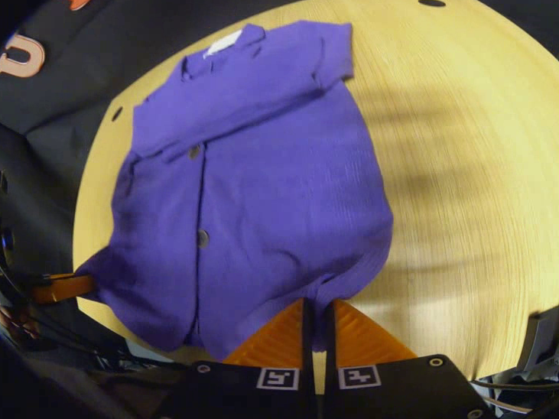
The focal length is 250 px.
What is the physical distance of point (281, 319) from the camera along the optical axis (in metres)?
0.121

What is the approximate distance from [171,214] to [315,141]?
0.624ft

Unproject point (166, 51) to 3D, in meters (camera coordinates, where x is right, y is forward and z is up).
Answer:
(-0.321, 0.470, 0.462)

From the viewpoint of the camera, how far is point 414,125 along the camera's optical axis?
0.193 metres

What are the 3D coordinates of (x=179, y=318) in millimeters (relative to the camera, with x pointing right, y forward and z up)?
(-117, 237, -139)

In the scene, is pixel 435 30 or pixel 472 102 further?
pixel 435 30

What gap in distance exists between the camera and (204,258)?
245 mm

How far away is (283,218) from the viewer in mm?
218

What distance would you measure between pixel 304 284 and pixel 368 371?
0.424 feet

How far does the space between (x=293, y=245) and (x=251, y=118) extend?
0.162m

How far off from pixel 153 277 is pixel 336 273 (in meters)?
0.223

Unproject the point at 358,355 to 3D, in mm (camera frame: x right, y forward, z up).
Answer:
(30, 80, -69)

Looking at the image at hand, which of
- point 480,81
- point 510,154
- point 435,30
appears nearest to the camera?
point 510,154

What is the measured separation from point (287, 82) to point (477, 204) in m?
0.247

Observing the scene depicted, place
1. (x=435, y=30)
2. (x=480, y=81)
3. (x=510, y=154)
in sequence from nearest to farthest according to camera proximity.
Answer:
(x=510, y=154) → (x=480, y=81) → (x=435, y=30)

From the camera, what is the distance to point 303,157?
223mm

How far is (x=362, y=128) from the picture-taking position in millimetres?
205

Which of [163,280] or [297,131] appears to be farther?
[163,280]

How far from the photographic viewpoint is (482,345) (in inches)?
4.71

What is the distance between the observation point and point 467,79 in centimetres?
17.5

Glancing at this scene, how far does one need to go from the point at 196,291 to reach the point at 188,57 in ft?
1.677

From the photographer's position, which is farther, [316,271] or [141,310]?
[141,310]

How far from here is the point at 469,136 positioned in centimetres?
16.7
